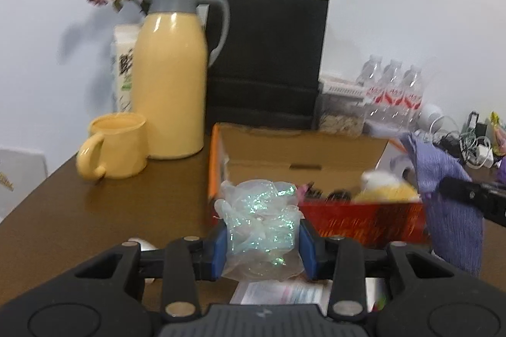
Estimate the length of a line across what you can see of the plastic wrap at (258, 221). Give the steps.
Actual size: about 5.5 cm
Edges: (257, 179), (260, 280)
Size in pixels = sqrt((260 - 257)^2 + (280 - 179)^2) = 101 px
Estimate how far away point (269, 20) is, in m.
0.549
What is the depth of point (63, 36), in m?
0.612
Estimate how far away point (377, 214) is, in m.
0.289
